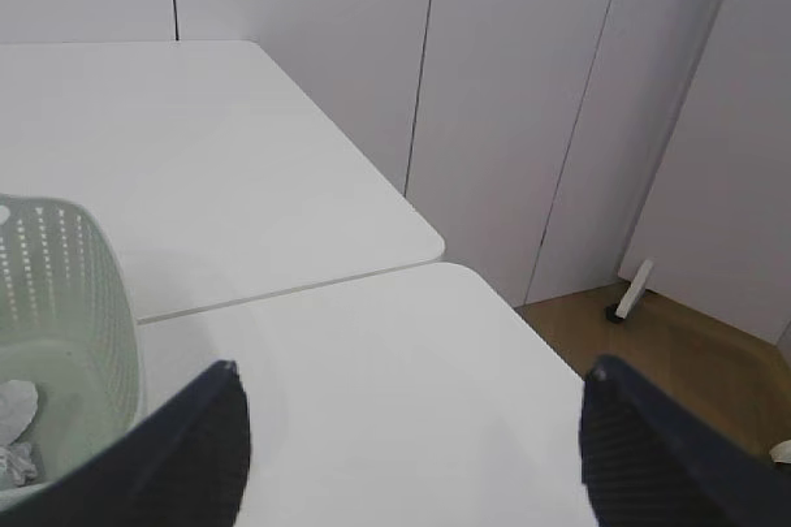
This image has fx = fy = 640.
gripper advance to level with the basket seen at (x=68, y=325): 9.5 in
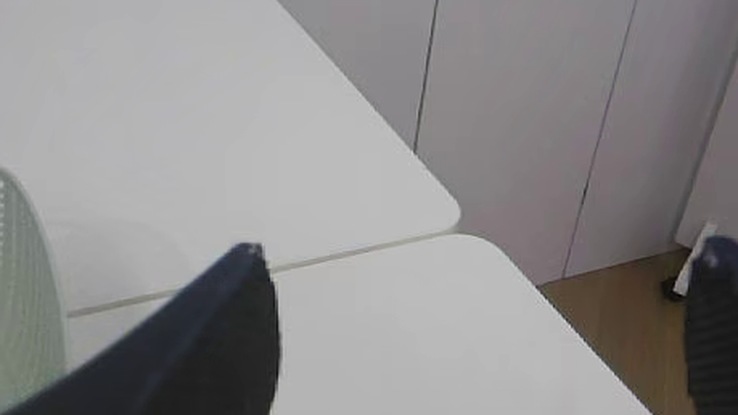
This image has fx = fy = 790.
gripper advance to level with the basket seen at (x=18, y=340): 7.5 in
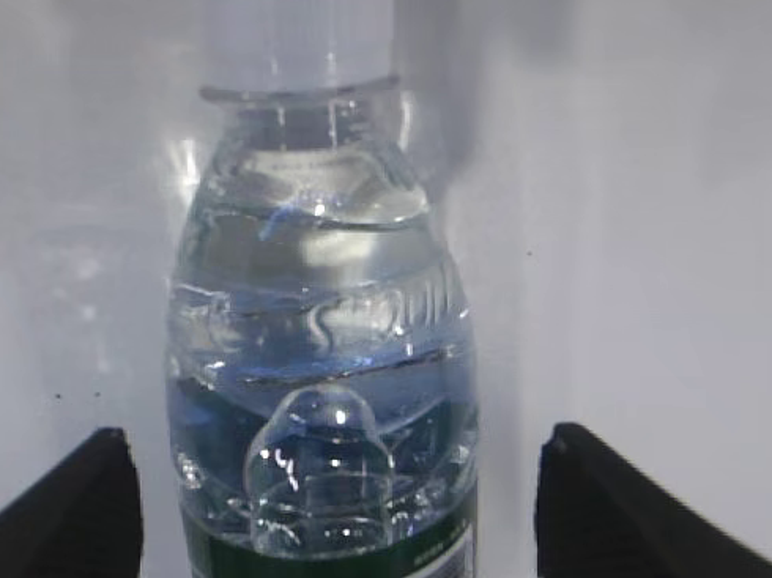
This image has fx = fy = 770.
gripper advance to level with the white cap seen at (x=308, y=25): 2.5 in
